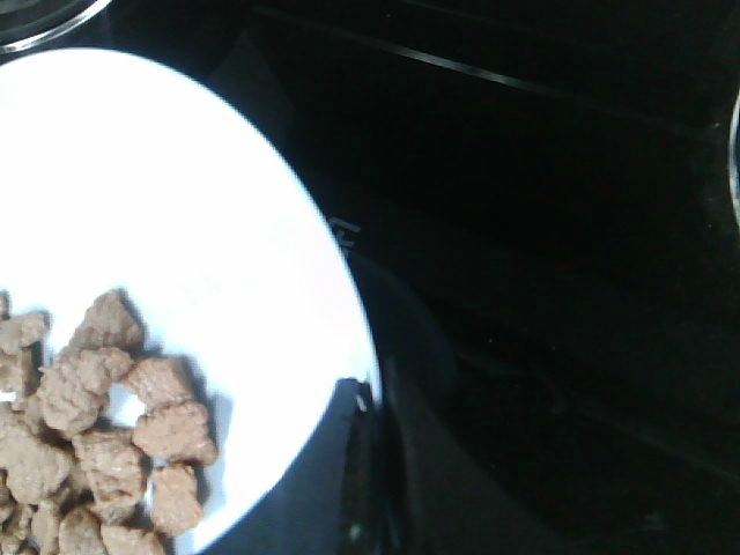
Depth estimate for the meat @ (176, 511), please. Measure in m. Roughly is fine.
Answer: approximately 0.13 m
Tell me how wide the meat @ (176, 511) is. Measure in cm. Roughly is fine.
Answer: approximately 1 cm
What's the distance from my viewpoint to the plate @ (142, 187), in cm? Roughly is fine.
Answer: approximately 14 cm
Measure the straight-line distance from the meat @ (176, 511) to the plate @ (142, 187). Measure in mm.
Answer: approximately 77 mm
